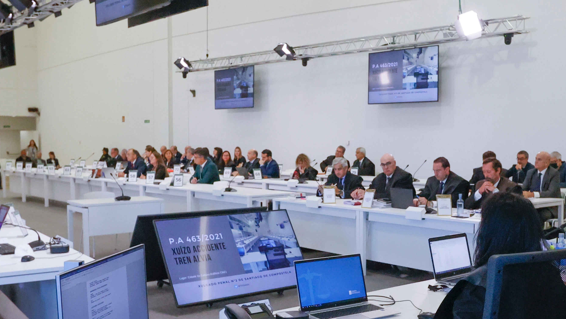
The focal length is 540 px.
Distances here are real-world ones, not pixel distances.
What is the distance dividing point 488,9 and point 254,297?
22.9 feet

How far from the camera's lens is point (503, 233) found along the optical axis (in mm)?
1651

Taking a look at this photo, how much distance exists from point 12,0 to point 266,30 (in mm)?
5327

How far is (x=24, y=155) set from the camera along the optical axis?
13.5 meters

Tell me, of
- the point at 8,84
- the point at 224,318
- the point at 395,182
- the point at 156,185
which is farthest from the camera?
the point at 8,84

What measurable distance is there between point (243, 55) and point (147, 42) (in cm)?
376

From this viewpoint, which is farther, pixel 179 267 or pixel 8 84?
pixel 8 84

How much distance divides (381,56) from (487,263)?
833cm

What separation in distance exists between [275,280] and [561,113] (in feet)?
20.8

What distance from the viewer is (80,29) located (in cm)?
1635

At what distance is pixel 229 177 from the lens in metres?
9.66

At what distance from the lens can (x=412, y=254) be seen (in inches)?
204

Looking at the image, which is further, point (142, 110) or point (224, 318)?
point (142, 110)

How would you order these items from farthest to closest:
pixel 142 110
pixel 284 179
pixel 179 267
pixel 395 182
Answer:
pixel 142 110 → pixel 284 179 → pixel 395 182 → pixel 179 267

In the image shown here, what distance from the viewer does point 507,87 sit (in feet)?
28.0

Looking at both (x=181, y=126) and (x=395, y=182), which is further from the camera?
(x=181, y=126)

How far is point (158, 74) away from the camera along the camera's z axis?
13.9 m

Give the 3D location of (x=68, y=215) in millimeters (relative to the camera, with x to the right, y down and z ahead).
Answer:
(-2450, 635, 6079)

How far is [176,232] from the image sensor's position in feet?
10.9

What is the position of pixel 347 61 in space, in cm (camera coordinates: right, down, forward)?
(121, -185, 1036)

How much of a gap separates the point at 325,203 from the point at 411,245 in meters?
1.02

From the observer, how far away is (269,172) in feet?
33.2

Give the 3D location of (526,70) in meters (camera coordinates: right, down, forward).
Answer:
(3.64, -1.32, 8.33)
